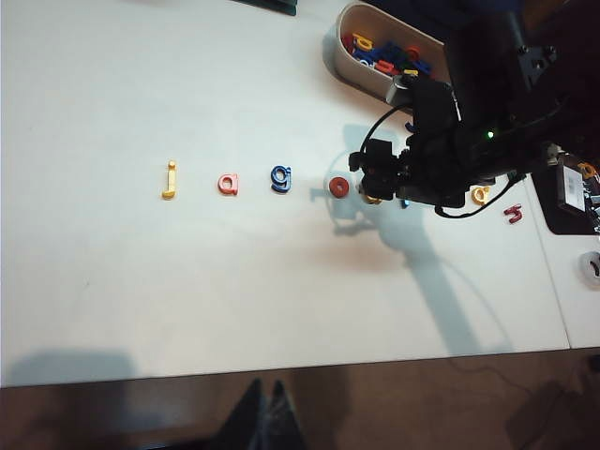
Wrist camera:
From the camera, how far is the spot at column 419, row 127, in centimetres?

40.2 cm

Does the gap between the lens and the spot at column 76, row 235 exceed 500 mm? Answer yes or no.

no

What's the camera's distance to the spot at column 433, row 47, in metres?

0.615 m

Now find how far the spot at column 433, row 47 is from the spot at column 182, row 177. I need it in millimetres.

408 mm

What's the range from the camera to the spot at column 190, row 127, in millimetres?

480 mm

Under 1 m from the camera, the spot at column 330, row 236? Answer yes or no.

yes

